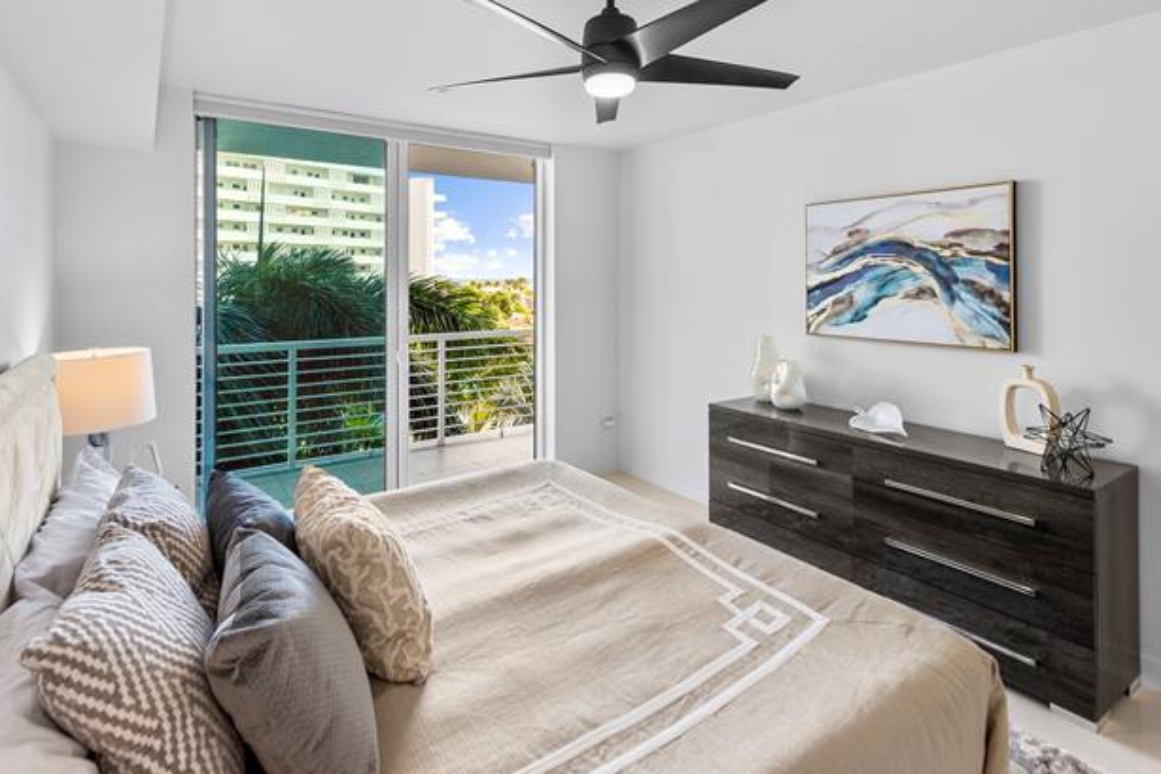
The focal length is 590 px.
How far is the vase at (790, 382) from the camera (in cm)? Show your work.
Edge pixels: (787, 360), (787, 411)
True size: about 28.3 cm
Size in the image = 411 - 360 = 51 px
Depth = focal length * true size / size in the image = 590 * 28.3 / 51 = 327.4 cm
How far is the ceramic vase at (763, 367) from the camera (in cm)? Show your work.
Edge pixels: (772, 335), (756, 398)
True size: about 37.4 cm
Size in the image = sqrt((772 - 756)^2 + (398 - 335)^2) = 65 px
Depth = focal length * true size / size in the image = 590 * 37.4 / 65 = 339.5 cm
